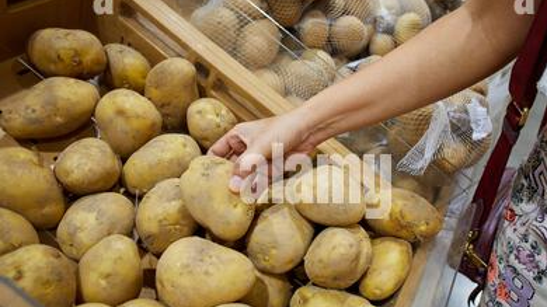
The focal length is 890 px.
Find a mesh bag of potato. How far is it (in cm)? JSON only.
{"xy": [445, 135], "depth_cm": 109.8}
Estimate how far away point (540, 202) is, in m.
0.919
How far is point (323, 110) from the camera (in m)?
0.947
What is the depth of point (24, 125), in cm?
98.3
